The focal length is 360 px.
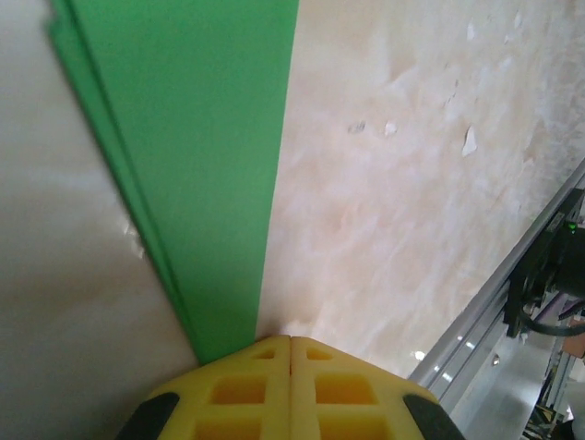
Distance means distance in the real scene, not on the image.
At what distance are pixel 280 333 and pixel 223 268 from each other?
2.9cm

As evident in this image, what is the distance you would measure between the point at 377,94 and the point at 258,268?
56 mm

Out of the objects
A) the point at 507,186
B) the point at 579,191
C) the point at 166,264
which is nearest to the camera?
the point at 166,264

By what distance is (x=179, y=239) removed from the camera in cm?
6.4

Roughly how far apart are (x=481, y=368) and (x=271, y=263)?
264 mm

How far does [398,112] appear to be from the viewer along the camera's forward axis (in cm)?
10.6

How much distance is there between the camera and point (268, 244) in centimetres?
8.2

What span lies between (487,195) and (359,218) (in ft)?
0.37

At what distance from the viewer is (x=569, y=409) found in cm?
82.4

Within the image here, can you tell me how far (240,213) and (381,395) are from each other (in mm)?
43

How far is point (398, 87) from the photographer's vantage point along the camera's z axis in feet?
0.34

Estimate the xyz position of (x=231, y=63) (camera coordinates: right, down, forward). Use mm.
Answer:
(-11, -27, 63)

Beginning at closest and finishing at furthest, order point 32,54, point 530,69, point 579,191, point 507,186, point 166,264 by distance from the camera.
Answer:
1. point 32,54
2. point 166,264
3. point 530,69
4. point 507,186
5. point 579,191

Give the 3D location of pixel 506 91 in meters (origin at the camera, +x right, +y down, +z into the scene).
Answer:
(0.098, -0.058, 0.166)

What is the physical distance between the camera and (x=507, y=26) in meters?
0.15

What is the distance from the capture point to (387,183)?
11.1 centimetres

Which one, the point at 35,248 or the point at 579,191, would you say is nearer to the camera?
the point at 35,248

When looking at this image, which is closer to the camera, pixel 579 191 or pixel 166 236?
pixel 166 236

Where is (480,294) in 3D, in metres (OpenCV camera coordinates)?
(0.117, 0.046, 0.226)

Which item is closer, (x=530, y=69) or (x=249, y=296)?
(x=249, y=296)

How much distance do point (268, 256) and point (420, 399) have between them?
0.135 ft

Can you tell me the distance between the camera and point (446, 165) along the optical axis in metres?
0.14

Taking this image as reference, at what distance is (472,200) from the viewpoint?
17.0 centimetres
